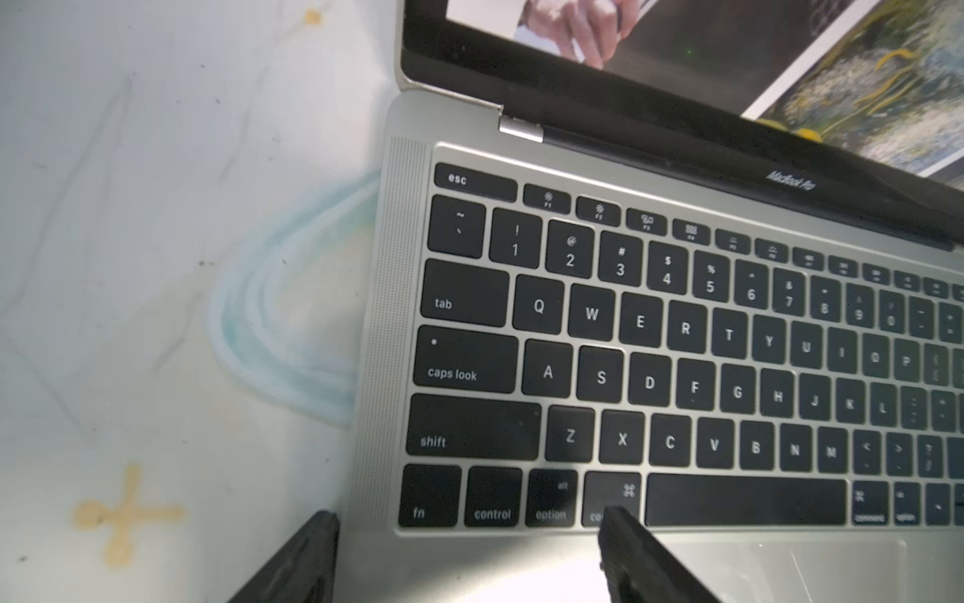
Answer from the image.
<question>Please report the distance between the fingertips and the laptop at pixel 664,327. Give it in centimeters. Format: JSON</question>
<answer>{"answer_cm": 8.8}</answer>
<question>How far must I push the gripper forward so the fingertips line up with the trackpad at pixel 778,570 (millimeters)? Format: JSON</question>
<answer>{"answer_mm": 12}</answer>
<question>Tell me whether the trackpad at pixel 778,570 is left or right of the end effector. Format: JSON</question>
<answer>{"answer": "right"}</answer>
